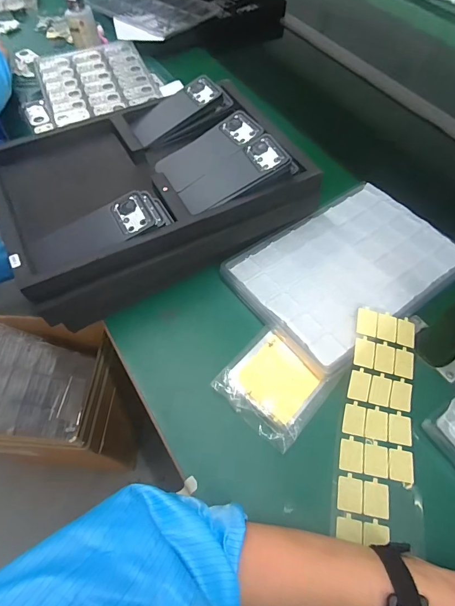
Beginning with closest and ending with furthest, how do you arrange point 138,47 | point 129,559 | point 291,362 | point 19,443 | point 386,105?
point 129,559, point 291,362, point 19,443, point 138,47, point 386,105

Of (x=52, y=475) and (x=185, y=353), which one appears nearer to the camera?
(x=185, y=353)

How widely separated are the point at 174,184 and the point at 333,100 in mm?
853

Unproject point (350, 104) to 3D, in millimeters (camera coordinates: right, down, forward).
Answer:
(368, -583, 1083)

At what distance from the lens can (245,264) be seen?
535 millimetres

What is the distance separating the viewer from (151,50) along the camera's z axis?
2.922 ft

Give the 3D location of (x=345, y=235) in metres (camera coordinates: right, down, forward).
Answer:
(0.186, -0.103, 0.559)

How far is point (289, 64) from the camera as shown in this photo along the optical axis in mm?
1133

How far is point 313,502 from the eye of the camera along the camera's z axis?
374 mm

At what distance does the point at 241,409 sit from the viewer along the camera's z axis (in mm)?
430

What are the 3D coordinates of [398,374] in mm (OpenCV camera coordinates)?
(219, 93, 440)

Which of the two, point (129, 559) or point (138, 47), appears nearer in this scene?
point (129, 559)

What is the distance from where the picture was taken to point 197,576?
25.2cm

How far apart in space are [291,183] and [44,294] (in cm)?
35.5

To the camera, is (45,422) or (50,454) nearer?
(45,422)

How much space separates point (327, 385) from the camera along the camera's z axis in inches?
16.92

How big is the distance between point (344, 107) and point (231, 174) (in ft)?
2.633

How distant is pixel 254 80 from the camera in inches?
47.37

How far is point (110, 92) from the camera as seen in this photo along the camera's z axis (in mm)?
797

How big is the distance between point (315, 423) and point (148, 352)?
23.9 cm

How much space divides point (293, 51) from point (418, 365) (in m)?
1.053

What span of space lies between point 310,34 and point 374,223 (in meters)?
0.793

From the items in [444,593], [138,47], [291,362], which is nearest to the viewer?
[444,593]
